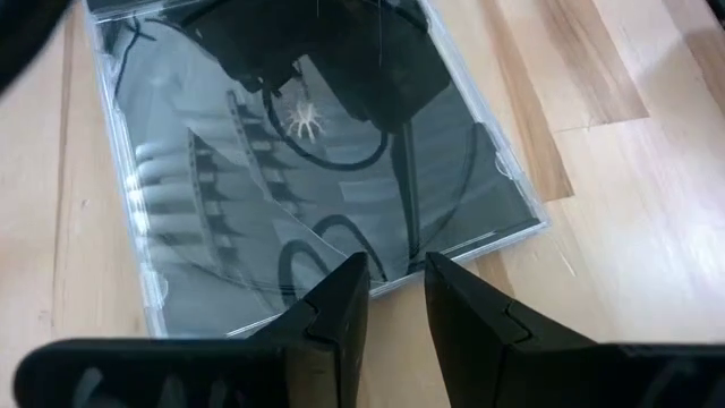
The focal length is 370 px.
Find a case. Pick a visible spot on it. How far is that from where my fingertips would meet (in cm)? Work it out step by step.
Where the fingertips would meet: pixel (399, 271), depth ≈ 11.0 cm
Case: pixel (310, 145), depth ≈ 13.0 cm
Forward = object depth - fingertip depth = 13.0 - 11.0 = 2.0 cm
Right of the fingertips ≈ -2.9 cm
Down from the fingertips ≈ -4.1 cm
Total distance = √(forward² + right² + down²) = √(2.0² + (-2.9)² + (-4.1)²) = 5.4 cm
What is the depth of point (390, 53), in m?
0.139
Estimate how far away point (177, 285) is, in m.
0.115
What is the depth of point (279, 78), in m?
0.137
